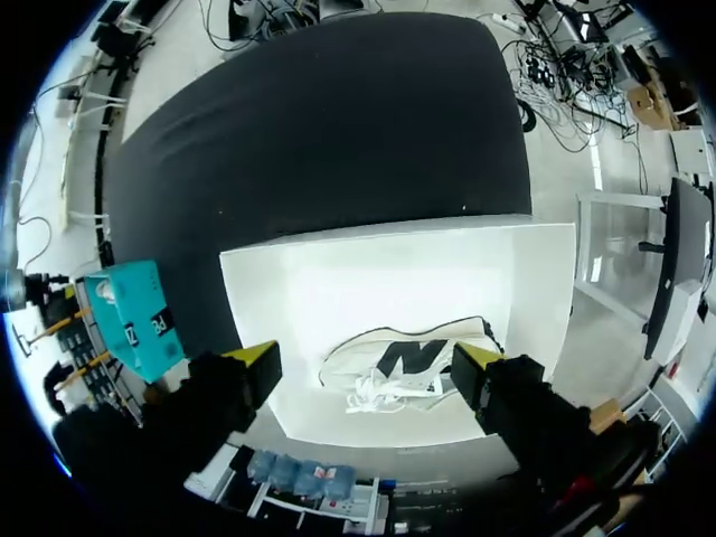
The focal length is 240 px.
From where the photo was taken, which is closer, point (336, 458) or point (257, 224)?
point (257, 224)

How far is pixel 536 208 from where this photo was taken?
0.951 metres

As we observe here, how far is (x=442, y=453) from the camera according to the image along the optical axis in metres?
1.481

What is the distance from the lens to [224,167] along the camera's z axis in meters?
0.343

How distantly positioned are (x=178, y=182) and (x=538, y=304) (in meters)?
0.678

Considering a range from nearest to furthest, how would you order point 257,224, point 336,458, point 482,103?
point 482,103 → point 257,224 → point 336,458

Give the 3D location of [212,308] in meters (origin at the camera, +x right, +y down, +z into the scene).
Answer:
(-0.323, 0.096, 0.422)

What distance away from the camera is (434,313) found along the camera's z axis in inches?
13.85

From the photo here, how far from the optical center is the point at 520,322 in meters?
0.299

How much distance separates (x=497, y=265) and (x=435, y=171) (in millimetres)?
168

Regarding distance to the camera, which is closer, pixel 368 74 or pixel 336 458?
pixel 368 74

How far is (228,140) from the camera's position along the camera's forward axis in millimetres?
329

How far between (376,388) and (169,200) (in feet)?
1.825

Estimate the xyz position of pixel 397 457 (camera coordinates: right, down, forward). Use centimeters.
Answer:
(30.3, 171.4, 154.4)

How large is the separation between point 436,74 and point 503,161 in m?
0.169

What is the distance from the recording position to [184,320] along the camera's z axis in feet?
1.484

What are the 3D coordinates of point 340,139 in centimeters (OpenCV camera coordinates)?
(-3.3, -18.1, 31.0)

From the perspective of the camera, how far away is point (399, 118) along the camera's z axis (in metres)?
0.290

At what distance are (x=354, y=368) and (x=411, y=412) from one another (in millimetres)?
117

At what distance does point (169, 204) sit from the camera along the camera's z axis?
380mm

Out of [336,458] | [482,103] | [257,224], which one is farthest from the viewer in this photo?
[336,458]

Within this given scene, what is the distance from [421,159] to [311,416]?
1.465 ft

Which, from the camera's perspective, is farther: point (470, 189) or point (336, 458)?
point (336, 458)
